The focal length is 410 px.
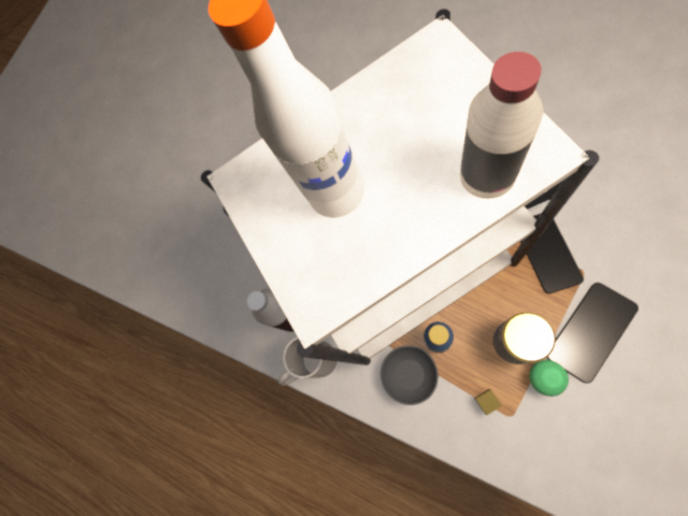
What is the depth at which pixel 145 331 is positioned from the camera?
1806 millimetres

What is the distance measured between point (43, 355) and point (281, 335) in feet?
5.524

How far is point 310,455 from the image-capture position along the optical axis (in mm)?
1528

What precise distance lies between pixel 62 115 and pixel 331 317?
1092mm

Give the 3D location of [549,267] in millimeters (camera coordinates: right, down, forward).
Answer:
(362, 16, 722)

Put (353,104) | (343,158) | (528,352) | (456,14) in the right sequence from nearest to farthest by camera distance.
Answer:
(343,158) < (353,104) < (528,352) < (456,14)

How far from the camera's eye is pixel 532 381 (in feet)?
2.141

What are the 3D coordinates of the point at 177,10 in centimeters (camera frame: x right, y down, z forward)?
(-44.5, -66.3, 109.8)

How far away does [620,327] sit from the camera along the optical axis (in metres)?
0.675

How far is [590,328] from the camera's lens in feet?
2.242

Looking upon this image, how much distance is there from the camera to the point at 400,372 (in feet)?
2.394

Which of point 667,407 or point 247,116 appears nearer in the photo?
point 667,407

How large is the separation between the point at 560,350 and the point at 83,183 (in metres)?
1.103

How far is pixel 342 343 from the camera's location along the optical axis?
0.568 m

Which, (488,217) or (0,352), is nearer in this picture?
(488,217)

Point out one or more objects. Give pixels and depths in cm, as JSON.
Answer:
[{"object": "cube", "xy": [488, 401], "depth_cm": 66.5}, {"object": "bottle", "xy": [291, 109], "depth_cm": 26.6}, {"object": "ball", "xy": [548, 377], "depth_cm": 63.3}]

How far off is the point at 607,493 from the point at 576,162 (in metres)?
0.542

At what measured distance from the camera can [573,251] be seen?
0.729m
